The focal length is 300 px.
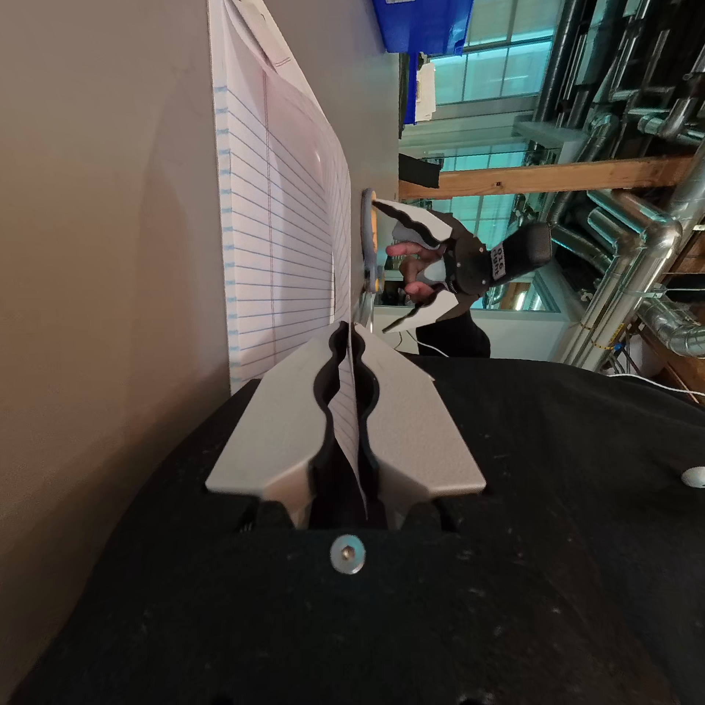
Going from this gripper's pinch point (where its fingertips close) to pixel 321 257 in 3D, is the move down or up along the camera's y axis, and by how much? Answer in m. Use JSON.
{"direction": "up", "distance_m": 0.047}

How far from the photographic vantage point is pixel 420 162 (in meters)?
2.350

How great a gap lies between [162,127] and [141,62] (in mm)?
13

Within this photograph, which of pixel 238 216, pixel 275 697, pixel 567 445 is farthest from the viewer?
pixel 567 445

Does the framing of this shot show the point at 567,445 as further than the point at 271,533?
Yes

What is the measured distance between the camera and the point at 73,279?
6.4cm

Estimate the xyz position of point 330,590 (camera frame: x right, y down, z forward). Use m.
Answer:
(-0.003, 0.037, 0.046)

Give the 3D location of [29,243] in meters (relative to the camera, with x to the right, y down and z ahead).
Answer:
(-0.062, -0.021, 0.057)

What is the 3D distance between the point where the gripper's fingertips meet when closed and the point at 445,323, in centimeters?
39.4

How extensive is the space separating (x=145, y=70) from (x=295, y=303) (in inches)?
3.95

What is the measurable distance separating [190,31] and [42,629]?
0.159 m

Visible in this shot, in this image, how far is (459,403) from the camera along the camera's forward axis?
8.6 centimetres

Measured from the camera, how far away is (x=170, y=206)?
8.7cm

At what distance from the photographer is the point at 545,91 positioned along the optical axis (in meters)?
4.881

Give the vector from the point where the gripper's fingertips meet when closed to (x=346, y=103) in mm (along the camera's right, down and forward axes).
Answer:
(-5, -196, 97)

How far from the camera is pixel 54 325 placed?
0.202 ft

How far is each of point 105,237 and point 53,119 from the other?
2.2 centimetres

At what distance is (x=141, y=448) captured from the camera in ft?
0.271

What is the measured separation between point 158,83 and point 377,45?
41.0 cm

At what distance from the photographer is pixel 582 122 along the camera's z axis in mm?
4027

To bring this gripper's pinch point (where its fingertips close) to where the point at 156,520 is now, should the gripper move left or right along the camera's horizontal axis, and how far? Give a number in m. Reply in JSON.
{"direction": "left", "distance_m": 0.039}

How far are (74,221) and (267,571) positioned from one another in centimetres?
8.0

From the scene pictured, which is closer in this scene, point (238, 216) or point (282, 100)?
point (238, 216)

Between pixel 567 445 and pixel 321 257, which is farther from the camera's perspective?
pixel 567 445

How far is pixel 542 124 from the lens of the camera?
4.849 metres

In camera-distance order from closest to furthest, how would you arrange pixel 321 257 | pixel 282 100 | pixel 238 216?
pixel 238 216 → pixel 282 100 → pixel 321 257

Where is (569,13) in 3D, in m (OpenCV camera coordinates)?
(3.156, -4.941, 4.306)
